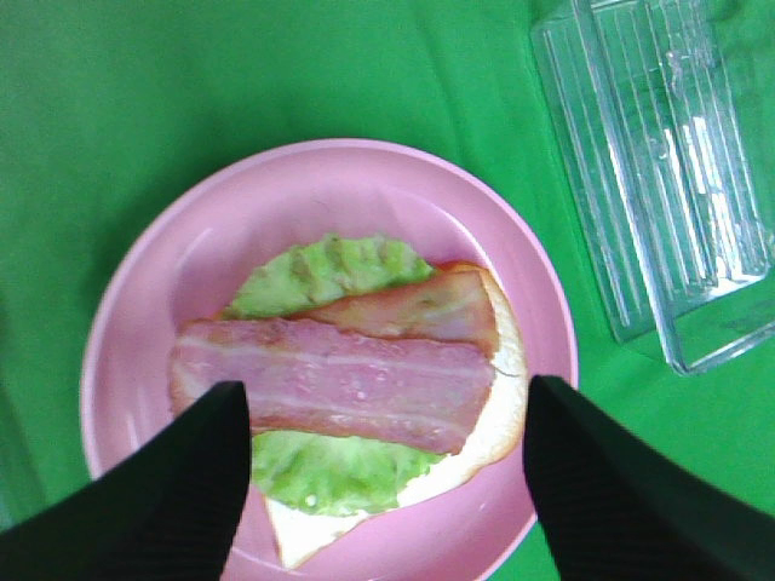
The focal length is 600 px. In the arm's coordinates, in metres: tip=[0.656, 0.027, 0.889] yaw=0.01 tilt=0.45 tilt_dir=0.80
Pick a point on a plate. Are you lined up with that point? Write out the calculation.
Plate: pixel (283, 196)
Spot straight below the gripper: (282, 329)
Offset right in the picture: about 0.004 m
Offset up in the picture: about 0.052 m
Picture right, in the arm's axes = (cos(yaw), sin(yaw)) = (cos(0.01), sin(0.01)) = (1.000, 0.010)
Picture up, in the arm's axes = (-sin(yaw), cos(yaw)) = (-0.010, 1.000)
Move = offset right * picture right + offset up * picture up = 0.004 * (1.000, 0.010) + 0.052 * (-0.010, 1.000) = (0.003, 0.052) m
New position = tip + move = (0.656, 0.027) + (0.003, 0.052) = (0.659, 0.079) m
Length of the move = sqrt(0.003^2 + 0.052^2) = 0.052 m
Lined up (within 0.02 m)? 0.052 >= 0.02, so no
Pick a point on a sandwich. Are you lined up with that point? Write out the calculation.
Sandwich: pixel (378, 357)
Spot straight below the gripper: (282, 329)
Offset right in the picture: about 0.040 m
Offset up in the picture: about -0.013 m
Picture right, in the arm's axes = (cos(yaw), sin(yaw)) = (cos(0.01), sin(0.01)) = (1.000, 0.010)
Picture up, in the arm's axes = (-sin(yaw), cos(yaw)) = (-0.010, 1.000)
Move = offset right * picture right + offset up * picture up = 0.040 * (1.000, 0.010) + (-0.013) * (-0.010, 1.000) = (0.040, -0.013) m
New position = tip + move = (0.656, 0.027) + (0.040, -0.013) = (0.696, 0.014) m
Length of the move = sqrt(0.040^2 + (-0.013)^2) = 0.042 m
Lined up (within 0.02 m)? 0.042 >= 0.02, so no
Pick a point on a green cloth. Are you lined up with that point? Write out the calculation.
Green cloth: pixel (130, 99)
Spot straight below the gripper: (282, 329)
Offset right in the picture: about -0.055 m
Offset up in the picture: about 0.089 m
Picture right, in the arm's axes = (cos(yaw), sin(yaw)) = (cos(0.01), sin(0.01)) = (1.000, 0.010)
Picture up, in the arm's axes = (-sin(yaw), cos(yaw)) = (-0.010, 1.000)
Move = offset right * picture right + offset up * picture up = -0.055 * (1.000, 0.010) + 0.089 * (-0.010, 1.000) = (-0.056, 0.088) m
New position = tip + move = (0.656, 0.027) + (-0.056, 0.088) = (0.600, 0.115) m
Length of the move = sqrt((-0.056)^2 + 0.088^2) = 0.104 m
Lined up (within 0.02 m)? 0.104 >= 0.02, so no
